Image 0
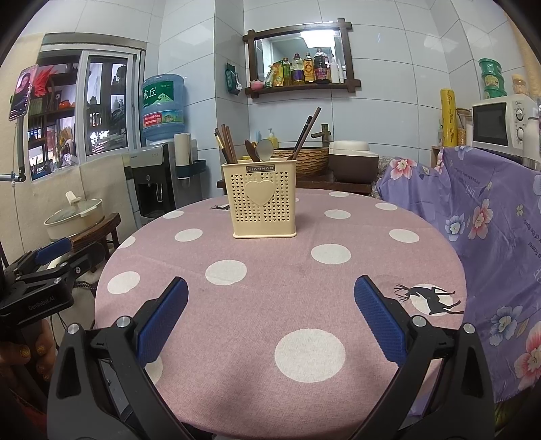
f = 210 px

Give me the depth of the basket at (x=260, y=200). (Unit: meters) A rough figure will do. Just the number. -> 0.40
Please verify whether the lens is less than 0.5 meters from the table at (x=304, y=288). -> yes
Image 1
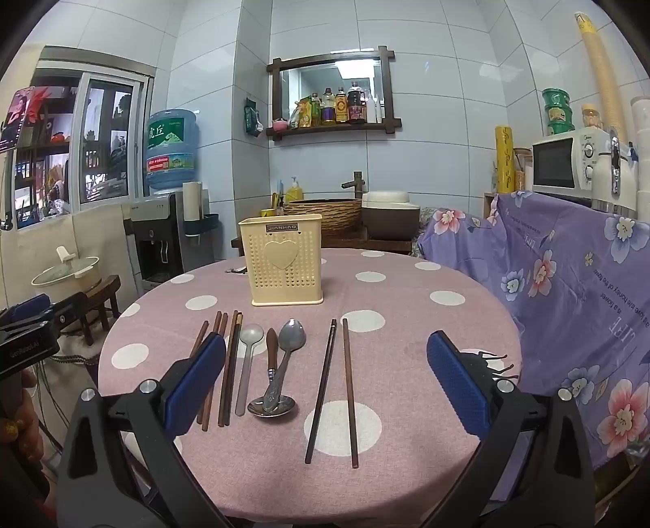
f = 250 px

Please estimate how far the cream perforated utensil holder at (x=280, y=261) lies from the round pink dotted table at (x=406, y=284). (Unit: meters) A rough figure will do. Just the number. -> 0.28
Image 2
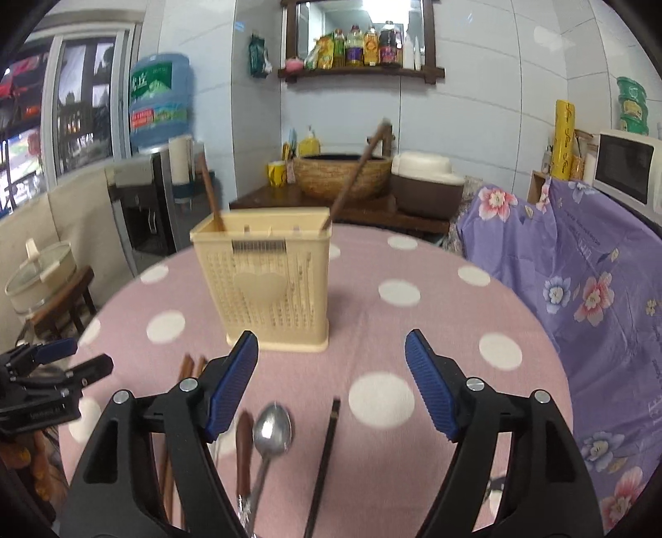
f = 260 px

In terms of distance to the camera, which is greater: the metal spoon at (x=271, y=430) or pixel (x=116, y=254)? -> pixel (x=116, y=254)
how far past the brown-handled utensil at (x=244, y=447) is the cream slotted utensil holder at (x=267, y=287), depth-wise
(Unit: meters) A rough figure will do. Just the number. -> 0.07
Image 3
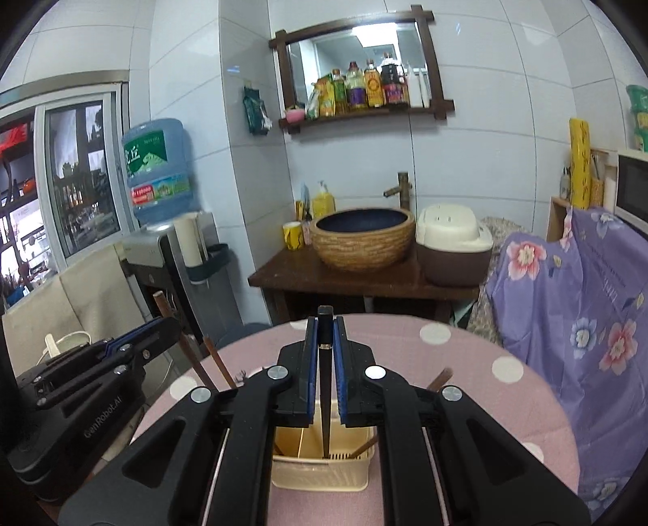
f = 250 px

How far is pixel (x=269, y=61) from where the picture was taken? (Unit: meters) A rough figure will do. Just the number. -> 0.91
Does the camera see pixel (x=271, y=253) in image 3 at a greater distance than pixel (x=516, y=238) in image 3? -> yes
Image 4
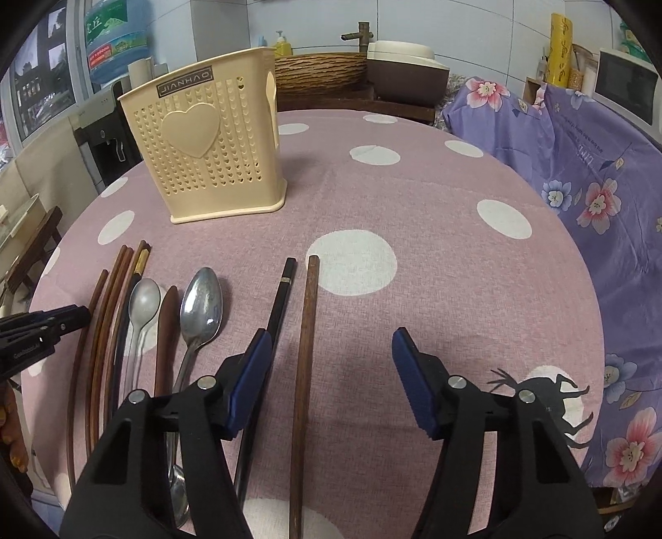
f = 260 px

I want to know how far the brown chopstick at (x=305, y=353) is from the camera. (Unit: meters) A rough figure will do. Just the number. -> 0.14
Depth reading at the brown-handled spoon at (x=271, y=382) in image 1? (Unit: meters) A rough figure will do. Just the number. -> 0.25
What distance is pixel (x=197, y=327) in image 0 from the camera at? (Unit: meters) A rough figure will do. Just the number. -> 0.22
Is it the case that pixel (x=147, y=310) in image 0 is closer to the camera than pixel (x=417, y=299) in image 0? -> yes
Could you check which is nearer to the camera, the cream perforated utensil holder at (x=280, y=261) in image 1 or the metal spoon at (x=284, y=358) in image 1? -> metal spoon
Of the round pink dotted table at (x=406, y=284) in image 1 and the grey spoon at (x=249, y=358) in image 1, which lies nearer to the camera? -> grey spoon
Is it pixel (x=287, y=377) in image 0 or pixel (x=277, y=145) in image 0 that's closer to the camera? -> pixel (x=287, y=377) in image 0
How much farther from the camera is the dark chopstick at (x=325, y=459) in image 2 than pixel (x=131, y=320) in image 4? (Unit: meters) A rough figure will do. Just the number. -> 0.03
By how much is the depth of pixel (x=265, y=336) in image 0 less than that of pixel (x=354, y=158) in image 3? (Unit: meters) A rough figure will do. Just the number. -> 0.84
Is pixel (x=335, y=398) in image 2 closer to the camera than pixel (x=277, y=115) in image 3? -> yes
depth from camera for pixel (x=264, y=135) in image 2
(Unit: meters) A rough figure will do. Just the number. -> 1.04
